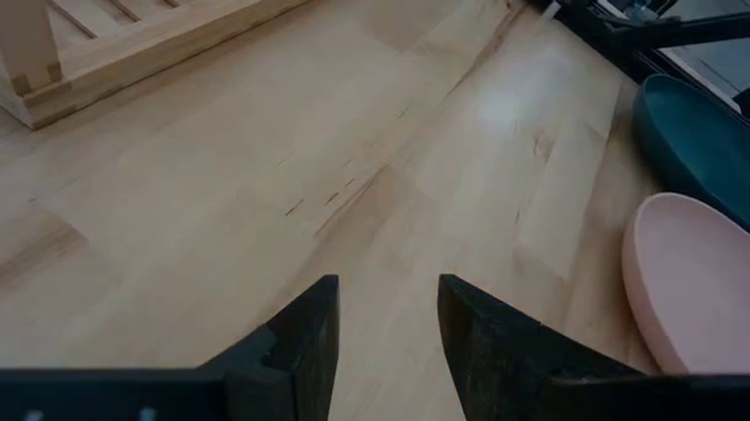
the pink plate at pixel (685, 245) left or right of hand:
right
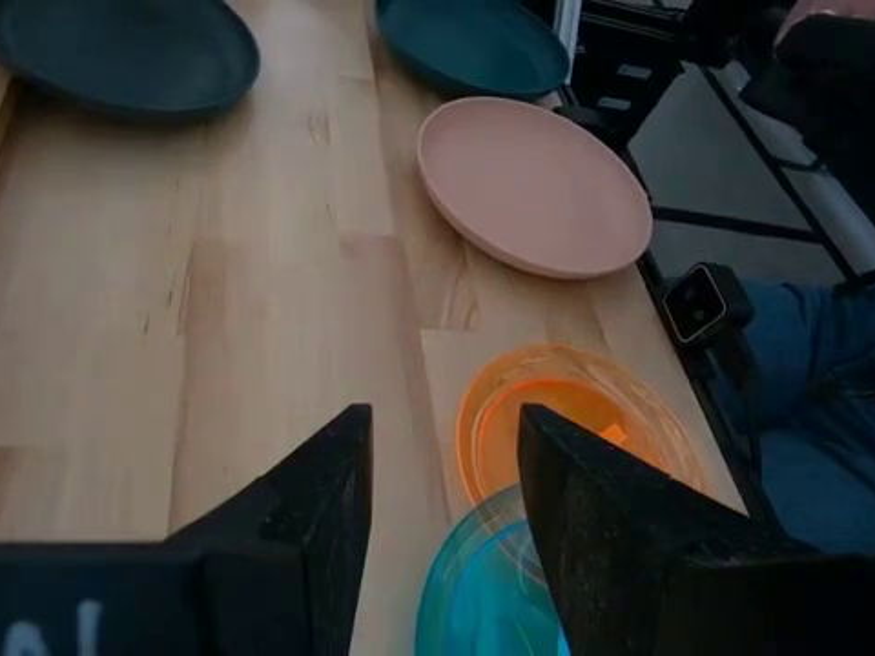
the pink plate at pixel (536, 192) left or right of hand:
right
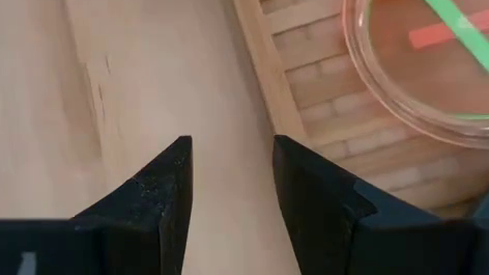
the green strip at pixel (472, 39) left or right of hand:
right
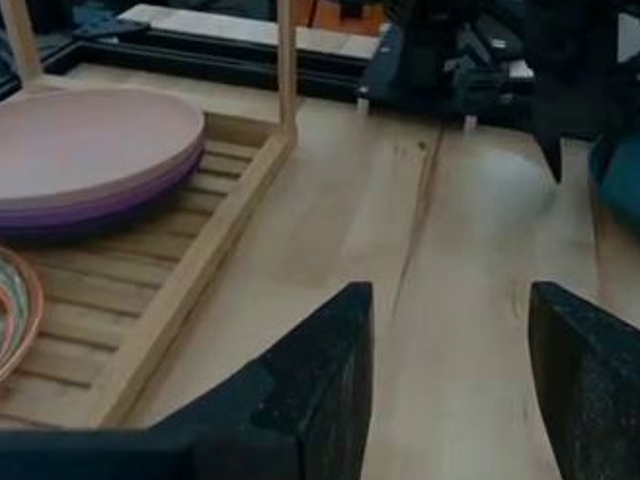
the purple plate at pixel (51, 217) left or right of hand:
left
